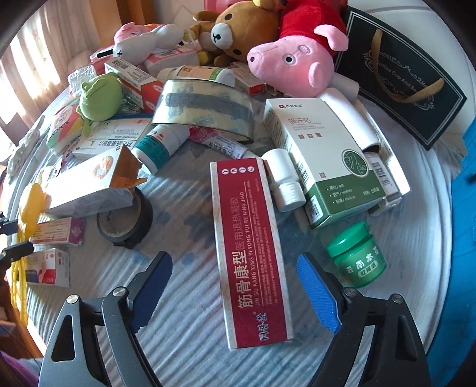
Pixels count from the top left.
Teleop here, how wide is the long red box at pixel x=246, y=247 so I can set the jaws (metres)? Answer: 0.043 m
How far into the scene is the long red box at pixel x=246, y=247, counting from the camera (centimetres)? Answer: 12.1 cm
